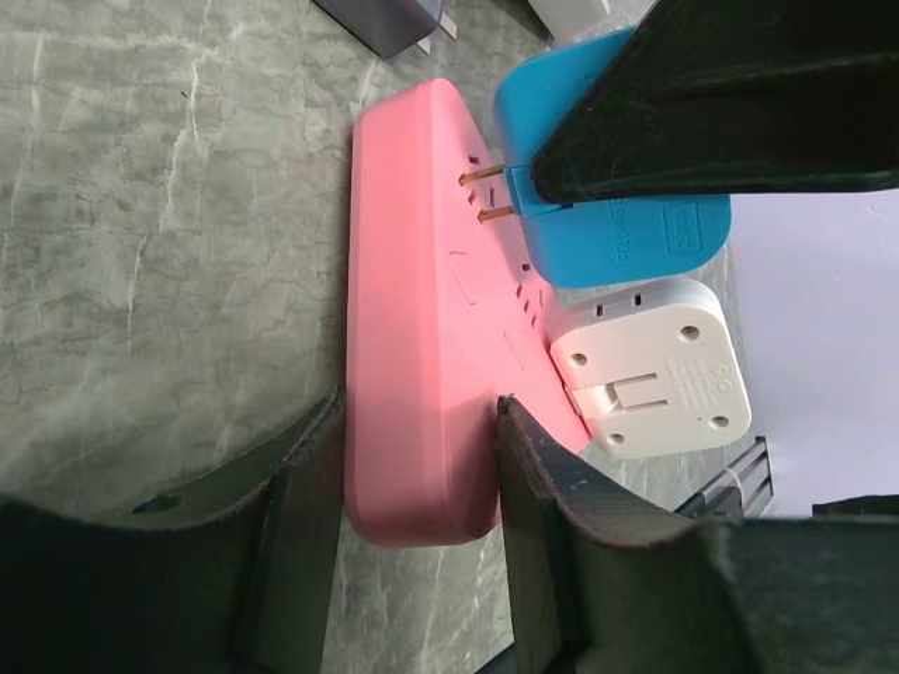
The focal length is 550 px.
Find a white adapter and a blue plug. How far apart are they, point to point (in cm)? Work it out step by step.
White adapter: pixel (644, 357), depth ~ 18.9 cm
Blue plug: pixel (587, 245), depth ~ 15.7 cm
Difference in the image plane ~ 4.3 cm
Depth difference = 18.9 - 15.7 = 3.2 cm
Total distance = sqrt(difference in the image plane**2 + depth difference**2) = sqrt(4.3**2 + 3.2**2) = 5.4 cm
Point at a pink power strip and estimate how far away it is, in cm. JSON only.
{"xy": [451, 302], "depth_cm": 14.3}
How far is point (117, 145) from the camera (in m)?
0.124
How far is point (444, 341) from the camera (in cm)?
13.6
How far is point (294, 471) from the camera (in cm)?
9.3
